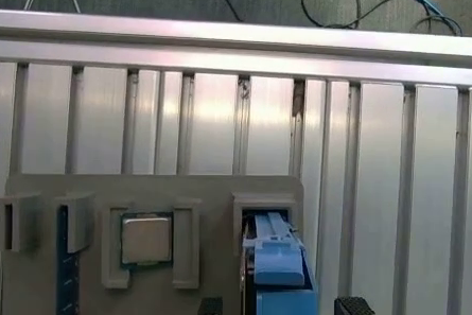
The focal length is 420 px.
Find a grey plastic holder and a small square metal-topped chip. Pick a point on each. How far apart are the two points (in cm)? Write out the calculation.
Grey plastic holder: at (17, 210), depth ~ 26.8 cm
Small square metal-topped chip: at (146, 232), depth ~ 28.1 cm
Offset across the image ~ 8.2 cm
Depth offset = 28.1 - 26.8 = 1.3 cm
Straight-line distance = sqrt(offset across the image**2 + depth offset**2) = sqrt(8.2**2 + 1.3**2) = 8.3 cm
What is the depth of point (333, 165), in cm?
30.3
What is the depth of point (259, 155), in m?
0.302
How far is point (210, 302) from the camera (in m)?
0.143
